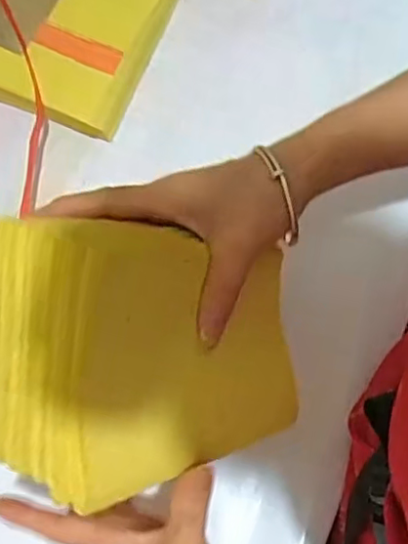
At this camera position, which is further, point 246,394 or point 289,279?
point 289,279

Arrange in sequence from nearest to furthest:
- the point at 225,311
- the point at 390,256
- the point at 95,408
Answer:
the point at 95,408 < the point at 225,311 < the point at 390,256

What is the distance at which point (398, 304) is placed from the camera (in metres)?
0.485

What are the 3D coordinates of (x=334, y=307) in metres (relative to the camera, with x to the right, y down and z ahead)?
(0.108, 0.030, 0.491)

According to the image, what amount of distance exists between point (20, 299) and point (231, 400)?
130 mm

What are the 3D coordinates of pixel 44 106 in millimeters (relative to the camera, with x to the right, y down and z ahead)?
(-124, -128, 521)

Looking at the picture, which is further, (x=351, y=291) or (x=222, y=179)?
(x=351, y=291)

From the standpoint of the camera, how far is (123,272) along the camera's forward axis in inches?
10.56

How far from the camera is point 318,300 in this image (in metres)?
0.492

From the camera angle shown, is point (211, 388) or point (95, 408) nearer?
point (95, 408)

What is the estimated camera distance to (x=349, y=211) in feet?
1.601

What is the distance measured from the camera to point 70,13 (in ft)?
1.820

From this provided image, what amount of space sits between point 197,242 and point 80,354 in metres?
0.099

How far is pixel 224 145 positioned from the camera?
577mm

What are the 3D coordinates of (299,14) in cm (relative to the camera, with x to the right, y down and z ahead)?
(8.9, -23.0, 57.5)

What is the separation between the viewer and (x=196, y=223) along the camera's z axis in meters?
0.328

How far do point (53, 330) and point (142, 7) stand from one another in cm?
37.6

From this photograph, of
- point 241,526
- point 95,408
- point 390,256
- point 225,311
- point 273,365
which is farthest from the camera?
point 390,256

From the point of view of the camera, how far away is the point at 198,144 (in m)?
0.574

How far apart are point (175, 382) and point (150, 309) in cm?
4.3

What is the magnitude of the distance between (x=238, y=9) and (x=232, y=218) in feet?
1.070

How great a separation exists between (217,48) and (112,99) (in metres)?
0.114

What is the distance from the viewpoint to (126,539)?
1.065 ft
